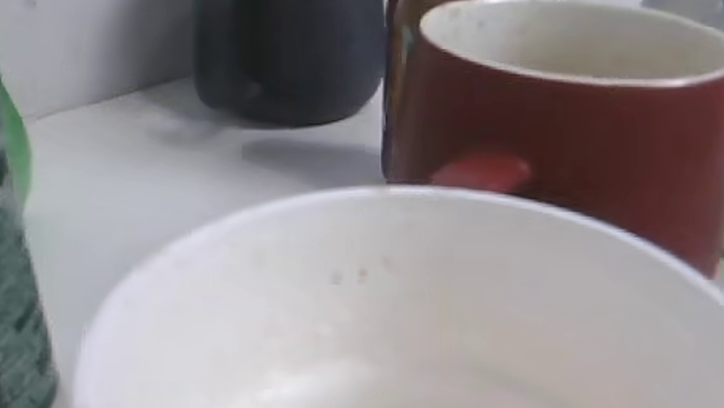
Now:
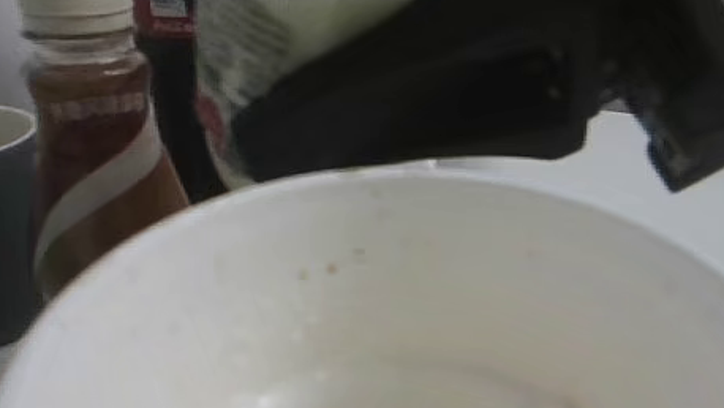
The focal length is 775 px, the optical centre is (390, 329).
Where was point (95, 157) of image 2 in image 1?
out of view
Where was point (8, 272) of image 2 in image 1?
[334, 47]
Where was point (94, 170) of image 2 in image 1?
out of view
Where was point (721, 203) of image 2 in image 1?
out of view
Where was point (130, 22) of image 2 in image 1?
out of view
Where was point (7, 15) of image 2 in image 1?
out of view
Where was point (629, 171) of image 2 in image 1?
out of view
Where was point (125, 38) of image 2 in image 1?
out of view
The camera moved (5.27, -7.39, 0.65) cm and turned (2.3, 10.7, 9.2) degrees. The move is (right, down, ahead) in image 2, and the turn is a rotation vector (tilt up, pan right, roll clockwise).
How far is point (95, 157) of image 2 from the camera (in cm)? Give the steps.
Same point in image 1: out of view, so can't triangulate
Depth by eye ≈ 23.7 cm
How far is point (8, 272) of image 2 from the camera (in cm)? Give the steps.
Same point in image 1: (334, 47)
Lens distortion: small
Without the rotation = (334, 47) rotated by (-2.3, -10.7, -9.2) degrees = (143, 97)
Parallax in y = 97 − 272 = -175 px
Pixels from centre = 97 − 329 = -232 px
Depth = (focal length × move down − pixels from centre × move ahead) / parallax = (775 × (-7.39) − (-232) × 0.65) / (-175) = (-5727.25 − (-150.8)) / (-175) = -5576.45 / (-175) = 31.9 cm
